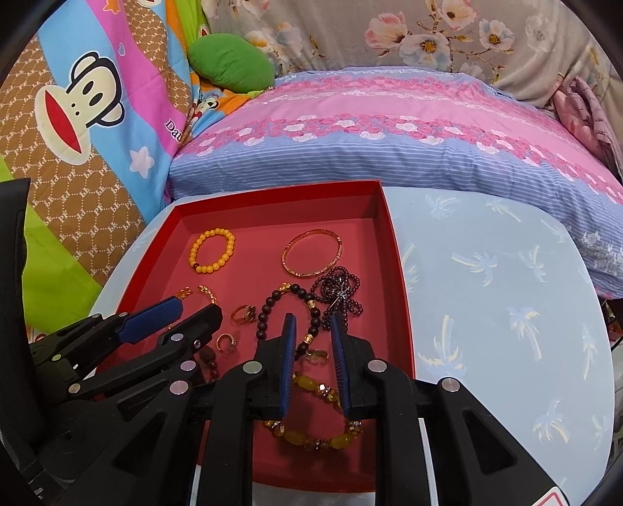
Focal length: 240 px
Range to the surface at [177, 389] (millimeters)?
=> 64 millimeters.
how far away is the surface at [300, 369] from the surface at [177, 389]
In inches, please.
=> 4.5 inches.
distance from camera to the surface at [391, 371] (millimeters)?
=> 74 millimeters.
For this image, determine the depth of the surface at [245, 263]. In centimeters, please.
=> 24.2 centimeters.
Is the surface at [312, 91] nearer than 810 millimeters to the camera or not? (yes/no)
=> Yes.
